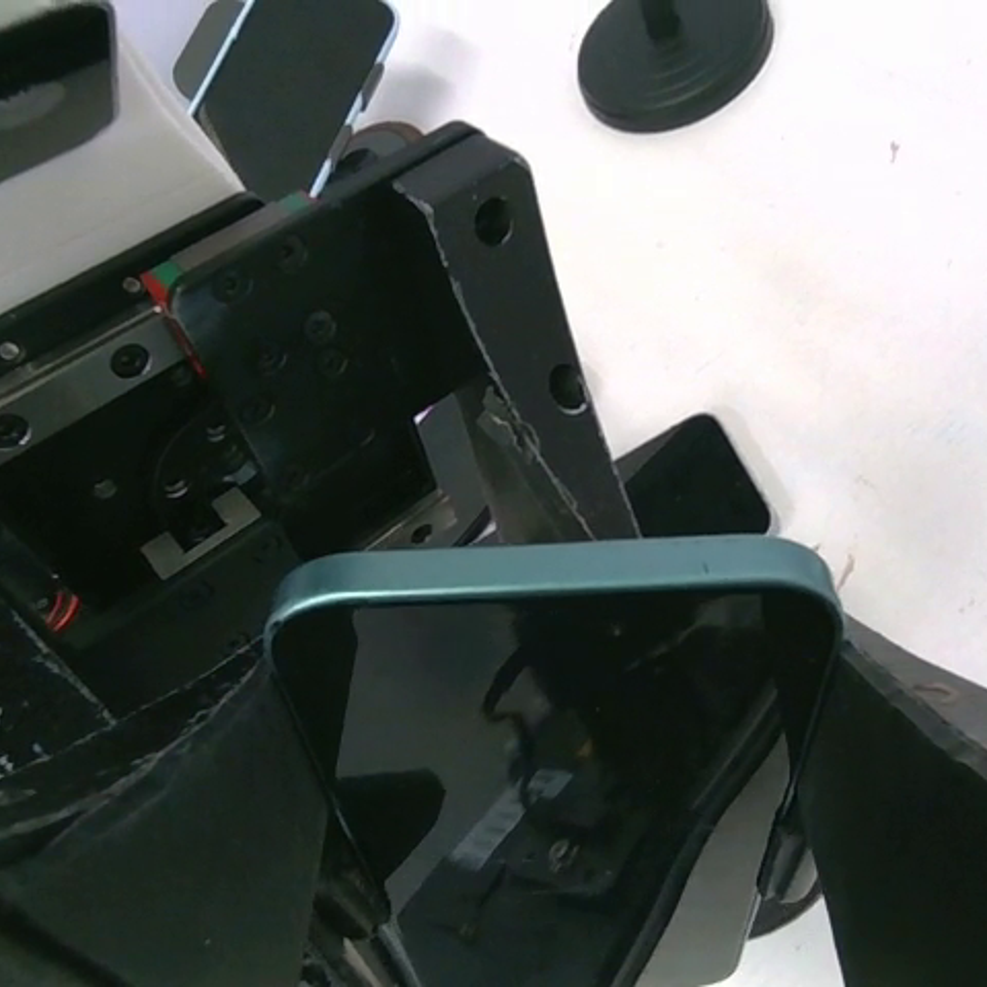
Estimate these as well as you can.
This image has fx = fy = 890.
How far is the phone seen at 531,687 from the end of the gripper fingers? A rough figure will do. Don't use digits.
four centimetres

